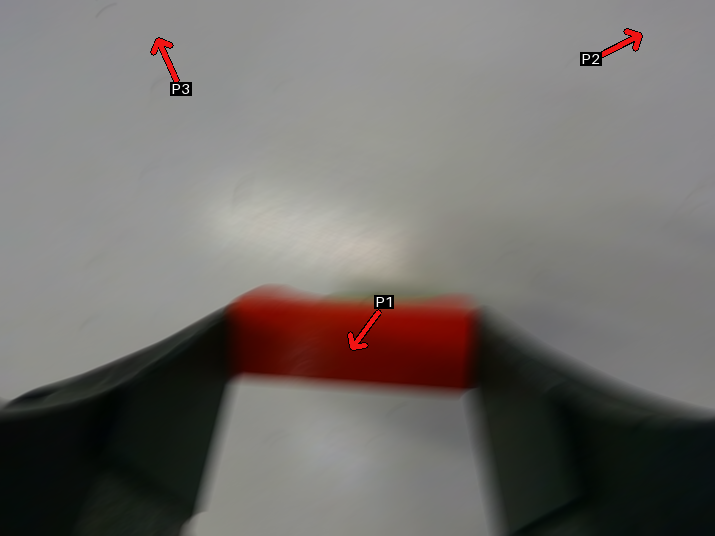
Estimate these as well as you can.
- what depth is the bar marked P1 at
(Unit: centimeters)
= 13.3
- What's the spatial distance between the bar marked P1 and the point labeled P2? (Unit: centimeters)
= 24.5
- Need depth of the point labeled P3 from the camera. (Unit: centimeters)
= 27.7
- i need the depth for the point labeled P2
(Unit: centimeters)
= 24.2
